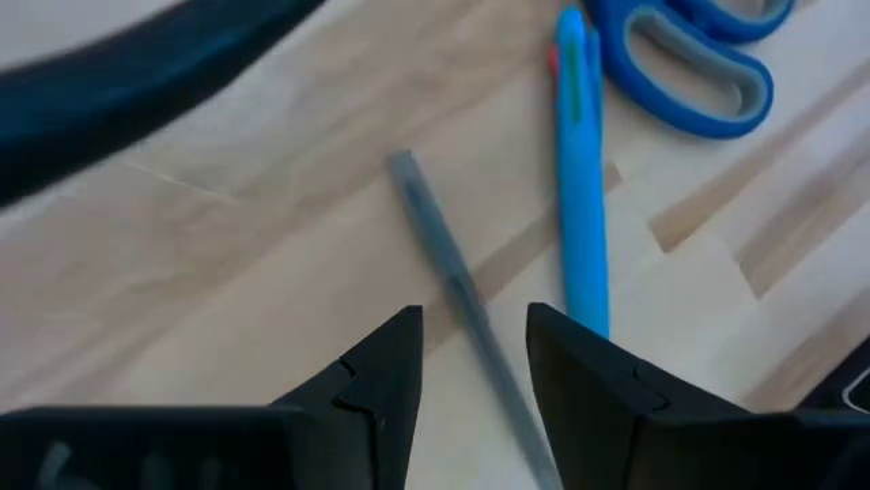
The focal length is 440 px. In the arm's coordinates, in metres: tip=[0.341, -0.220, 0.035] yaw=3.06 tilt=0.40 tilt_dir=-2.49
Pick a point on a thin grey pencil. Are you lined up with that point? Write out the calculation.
Thin grey pencil: pixel (462, 291)
Where the gripper would land: (433, 297)
Gap right in the image ≈ 0.011 m
Gap up in the image ≈ 0.002 m
Image right, in the arm's axes = (cos(yaw), sin(yaw)) = (cos(3.06), sin(3.06)) = (-0.997, 0.082)
Image up, in the arm's axes = (-sin(yaw), cos(yaw)) = (-0.082, -0.997)
Move = gap right × image right + gap up × image up = 0.011 × (-0.997, 0.082) + 0.002 × (-0.082, -0.997) = (-0.011, -0.001) m
Goal = tip + move = (0.341, -0.220) + (-0.011, -0.001) = (0.330, -0.221) m
Distance to move = √((-0.011)² + (-0.001)²) = 0.011 m
Lined up (within 0.02 m)? 0.011 < 0.02, so yes
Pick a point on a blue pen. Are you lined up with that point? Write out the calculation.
Blue pen: pixel (583, 178)
Where the gripper would land: (433, 297)
Gap right in the image ≈ 0.049 m
Gap up in the image ≈ 0.039 m
Image right, in the arm's axes = (cos(yaw), sin(yaw)) = (cos(3.06), sin(3.06)) = (-0.997, 0.082)
Image up, in the arm's axes = (-sin(yaw), cos(yaw)) = (-0.082, -0.997)
Move = gap right × image right + gap up × image up = 0.049 × (-0.997, 0.082) + 0.039 × (-0.082, -0.997) = (-0.052, -0.035) m
Goal = tip + move = (0.341, -0.220) + (-0.052, -0.035) = (0.289, -0.255) m
Distance to move = √((-0.052)² + (-0.035)²) = 0.063 m
Lined up (within 0.02 m)? 0.063 ≥ 0.02, so no
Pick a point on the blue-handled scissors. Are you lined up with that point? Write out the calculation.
Blue-handled scissors: pixel (693, 61)
Where the gripper would land: (433, 297)
Gap right in the image ≈ 0.097 m
Gap up in the image ≈ 0.082 m
Image right, in the arm's axes = (cos(yaw), sin(yaw)) = (cos(3.06), sin(3.06)) = (-0.997, 0.082)
Image up, in the arm's axes = (-sin(yaw), cos(yaw)) = (-0.082, -0.997)
Move = gap right × image right + gap up × image up = 0.097 × (-0.997, 0.082) + 0.082 × (-0.082, -0.997) = (-0.103, -0.074) m
Goal = tip + move = (0.341, -0.220) + (-0.103, -0.074) = (0.238, -0.294) m
Distance to move = √((-0.103)² + (-0.074)²) = 0.127 m
Lined up (within 0.02 m)? 0.127 ≥ 0.02, so no
